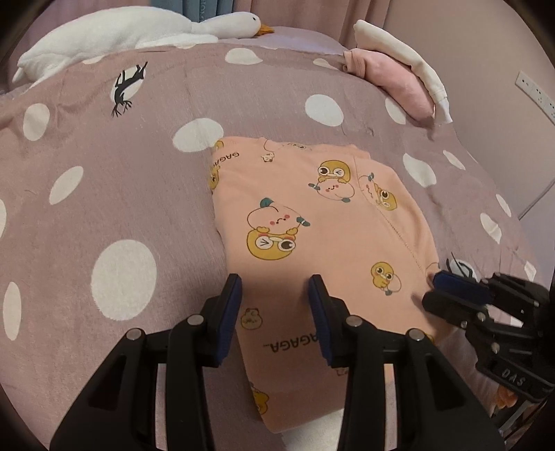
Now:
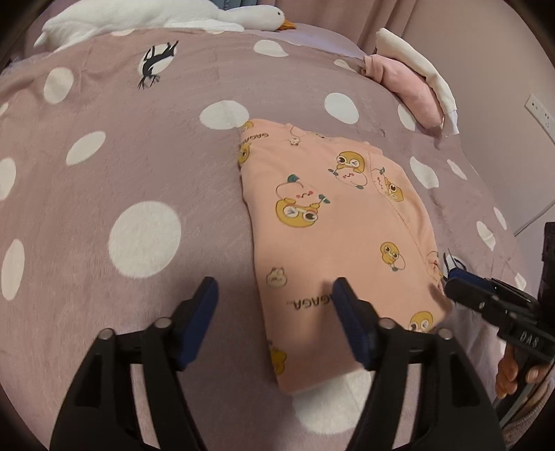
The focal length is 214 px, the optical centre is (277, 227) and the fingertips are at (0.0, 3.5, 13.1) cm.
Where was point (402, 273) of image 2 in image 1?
[397, 295]
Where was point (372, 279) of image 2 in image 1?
[361, 309]
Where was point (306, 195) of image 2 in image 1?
[281, 220]
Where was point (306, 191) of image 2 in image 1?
[281, 216]
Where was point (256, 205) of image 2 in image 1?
[226, 238]
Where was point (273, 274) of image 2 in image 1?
[248, 315]
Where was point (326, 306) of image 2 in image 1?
[306, 346]
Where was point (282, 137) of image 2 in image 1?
[254, 155]
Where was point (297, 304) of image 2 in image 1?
[274, 346]
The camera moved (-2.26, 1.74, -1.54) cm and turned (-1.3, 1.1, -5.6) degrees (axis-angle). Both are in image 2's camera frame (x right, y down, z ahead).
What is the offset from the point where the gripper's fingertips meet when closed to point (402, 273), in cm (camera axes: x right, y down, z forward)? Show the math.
Match in image 1: (397, 295)
Lens distortion: too large to triangulate
Depth: about 15.3 cm
Right of the camera: about 10.4 cm
Down from the camera: about 3.8 cm
Offset = (right, down, depth) - fingertips = (10.4, 3.8, 15.3) - (0.0, 3.5, 13.1) = (10.4, 0.3, 2.2) cm
Would closing now pinch that exact spot? no
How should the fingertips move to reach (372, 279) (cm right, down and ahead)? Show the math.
Match in image 1: (361, 309)
Lens distortion: too large to triangulate
Depth: about 14.5 cm
Right of the camera: about 7.1 cm
Down from the camera: about 3.9 cm
Offset = (right, down, depth) - fingertips = (7.1, 3.9, 14.5) - (0.0, 3.5, 13.1) = (7.1, 0.4, 1.4) cm
Would closing now pinch that exact spot? no
